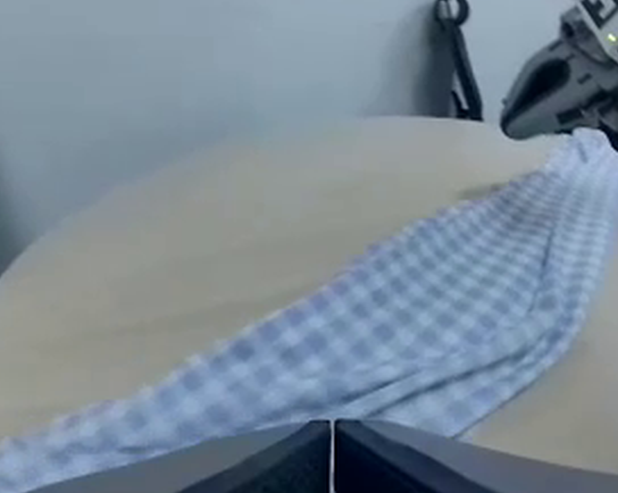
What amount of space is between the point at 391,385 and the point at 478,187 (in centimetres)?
33.0

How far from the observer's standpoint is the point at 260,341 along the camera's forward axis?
0.24 meters

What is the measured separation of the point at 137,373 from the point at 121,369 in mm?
17

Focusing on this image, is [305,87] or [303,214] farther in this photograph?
[305,87]

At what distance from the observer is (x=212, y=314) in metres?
0.28

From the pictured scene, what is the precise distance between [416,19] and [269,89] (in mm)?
776

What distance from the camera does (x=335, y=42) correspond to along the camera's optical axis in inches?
44.44

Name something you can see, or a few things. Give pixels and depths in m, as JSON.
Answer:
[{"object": "cloth", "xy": [396, 312], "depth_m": 0.256}]

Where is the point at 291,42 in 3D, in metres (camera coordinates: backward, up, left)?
(-1.046, 0.679, 0.063)

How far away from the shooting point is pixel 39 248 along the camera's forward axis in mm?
443

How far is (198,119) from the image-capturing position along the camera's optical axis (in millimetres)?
985

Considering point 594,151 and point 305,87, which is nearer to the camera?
point 594,151

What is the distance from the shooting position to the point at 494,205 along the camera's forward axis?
1.234ft

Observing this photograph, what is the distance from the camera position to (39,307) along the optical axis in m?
0.32

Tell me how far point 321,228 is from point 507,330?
0.727 ft

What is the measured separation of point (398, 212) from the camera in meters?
0.39

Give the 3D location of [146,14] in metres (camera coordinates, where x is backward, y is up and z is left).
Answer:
(-0.785, 0.622, 0.443)

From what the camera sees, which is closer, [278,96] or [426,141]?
[426,141]
